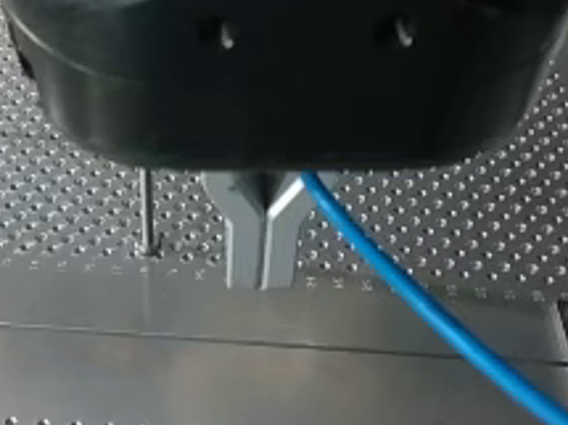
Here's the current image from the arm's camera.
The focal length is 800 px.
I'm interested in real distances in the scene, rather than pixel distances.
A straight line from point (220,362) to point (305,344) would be 5.9 cm long.
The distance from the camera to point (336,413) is 51.0 cm.
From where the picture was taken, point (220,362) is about 52.5 cm away.
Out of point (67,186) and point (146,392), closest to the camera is point (146,392).
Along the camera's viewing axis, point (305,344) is 54.3 cm out.
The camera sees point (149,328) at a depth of 53.7 cm.
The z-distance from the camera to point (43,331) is 52.5 cm.
